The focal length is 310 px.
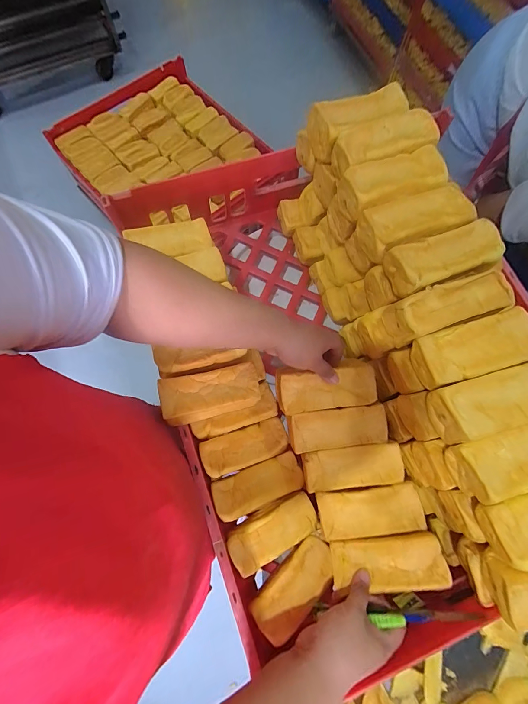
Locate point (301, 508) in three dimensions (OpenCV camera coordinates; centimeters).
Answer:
(5.5, 22.9, 45.0)

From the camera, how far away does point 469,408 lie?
33.3cm

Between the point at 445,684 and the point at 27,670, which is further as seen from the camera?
the point at 445,684

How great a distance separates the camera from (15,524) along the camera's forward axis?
128 mm

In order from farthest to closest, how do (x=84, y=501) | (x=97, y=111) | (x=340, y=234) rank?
(x=97, y=111), (x=340, y=234), (x=84, y=501)

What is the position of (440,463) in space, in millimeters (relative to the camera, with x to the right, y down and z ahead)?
(216, 137, 377)

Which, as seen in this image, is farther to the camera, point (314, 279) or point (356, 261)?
point (314, 279)

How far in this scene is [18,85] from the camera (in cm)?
172.4

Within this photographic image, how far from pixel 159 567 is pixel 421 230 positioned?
1.484ft

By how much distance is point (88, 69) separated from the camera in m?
1.806

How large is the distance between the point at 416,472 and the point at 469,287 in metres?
0.253

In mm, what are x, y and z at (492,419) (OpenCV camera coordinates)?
(248, 73, 334)

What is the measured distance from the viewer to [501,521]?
0.313 metres

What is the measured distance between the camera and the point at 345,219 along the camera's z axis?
43.9cm

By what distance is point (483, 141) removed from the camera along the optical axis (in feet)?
2.425

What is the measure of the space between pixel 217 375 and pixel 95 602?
12.33 inches

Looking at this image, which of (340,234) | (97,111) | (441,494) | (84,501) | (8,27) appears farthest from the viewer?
(8,27)

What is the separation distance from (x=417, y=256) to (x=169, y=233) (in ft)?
1.222

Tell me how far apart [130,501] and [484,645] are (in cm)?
47.3

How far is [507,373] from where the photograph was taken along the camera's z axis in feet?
1.150

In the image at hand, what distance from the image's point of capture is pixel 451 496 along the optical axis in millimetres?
380

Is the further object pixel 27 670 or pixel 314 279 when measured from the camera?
pixel 314 279

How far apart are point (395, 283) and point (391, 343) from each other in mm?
78
